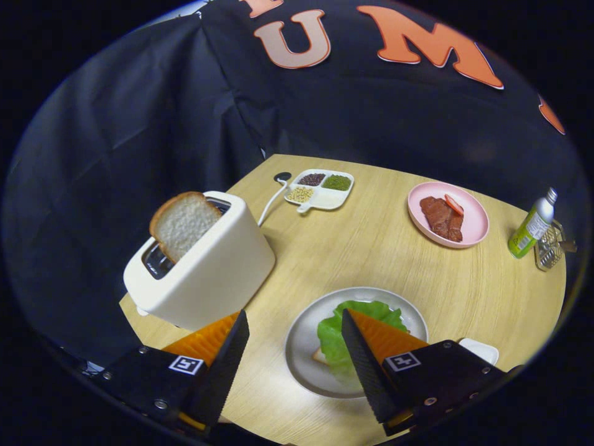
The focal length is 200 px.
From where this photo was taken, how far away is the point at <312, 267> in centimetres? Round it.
Approximately 36 cm.
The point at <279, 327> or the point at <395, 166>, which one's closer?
The point at <279, 327>.
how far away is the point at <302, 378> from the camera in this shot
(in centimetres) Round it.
Approximately 19 cm.
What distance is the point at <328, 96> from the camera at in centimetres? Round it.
Approximately 59 cm.
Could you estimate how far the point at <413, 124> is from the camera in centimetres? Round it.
Approximately 47 cm.
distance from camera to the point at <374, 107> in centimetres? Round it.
Approximately 51 cm.
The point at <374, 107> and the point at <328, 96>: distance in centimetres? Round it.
Approximately 18 cm.
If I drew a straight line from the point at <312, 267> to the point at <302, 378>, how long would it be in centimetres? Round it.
Approximately 22 cm.
